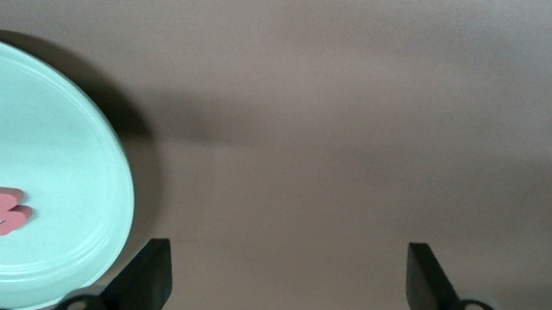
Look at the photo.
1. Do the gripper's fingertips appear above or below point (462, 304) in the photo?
above
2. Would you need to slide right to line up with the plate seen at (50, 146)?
no
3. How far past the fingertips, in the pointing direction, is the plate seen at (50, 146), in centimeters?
10.5 cm
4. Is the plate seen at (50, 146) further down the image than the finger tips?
no
